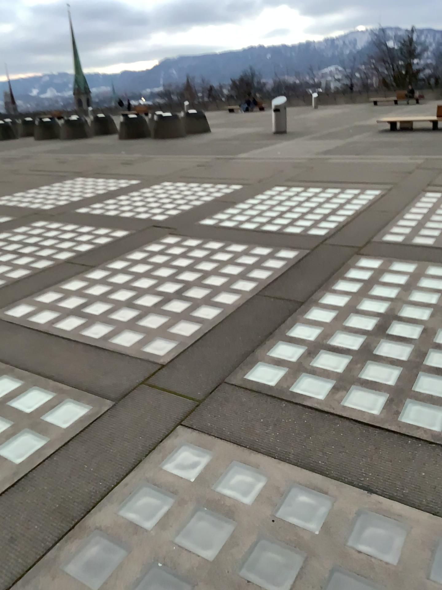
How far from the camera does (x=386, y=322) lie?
123 inches

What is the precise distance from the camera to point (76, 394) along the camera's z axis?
2.63m

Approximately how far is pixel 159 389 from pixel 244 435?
607mm

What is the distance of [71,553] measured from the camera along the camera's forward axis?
172 cm

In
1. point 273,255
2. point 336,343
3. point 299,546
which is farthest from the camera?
point 273,255

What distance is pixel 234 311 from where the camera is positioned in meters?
3.47

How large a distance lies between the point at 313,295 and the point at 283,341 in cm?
72

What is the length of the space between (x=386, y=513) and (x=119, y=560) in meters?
0.96

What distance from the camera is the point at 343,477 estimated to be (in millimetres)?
1948

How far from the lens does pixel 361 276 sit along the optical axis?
12.7 feet

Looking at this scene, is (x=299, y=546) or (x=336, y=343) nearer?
(x=299, y=546)

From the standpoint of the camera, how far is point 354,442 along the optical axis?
6.95 feet

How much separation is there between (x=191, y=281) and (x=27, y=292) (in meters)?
1.36

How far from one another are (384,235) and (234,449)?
10.8ft

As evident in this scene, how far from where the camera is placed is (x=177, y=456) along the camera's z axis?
213 cm

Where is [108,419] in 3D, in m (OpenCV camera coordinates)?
(-0.55, 0.64, 2.40)

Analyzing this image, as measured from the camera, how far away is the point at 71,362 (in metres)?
2.96

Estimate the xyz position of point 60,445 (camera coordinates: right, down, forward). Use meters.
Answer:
(-0.73, 0.71, 2.24)

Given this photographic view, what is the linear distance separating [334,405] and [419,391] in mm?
435

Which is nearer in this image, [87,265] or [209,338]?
[209,338]

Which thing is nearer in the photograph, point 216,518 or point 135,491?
point 216,518

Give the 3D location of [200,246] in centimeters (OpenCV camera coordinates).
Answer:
(-20, -42, 492)

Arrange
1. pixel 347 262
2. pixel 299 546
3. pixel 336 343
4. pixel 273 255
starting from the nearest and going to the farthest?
1. pixel 299 546
2. pixel 336 343
3. pixel 347 262
4. pixel 273 255
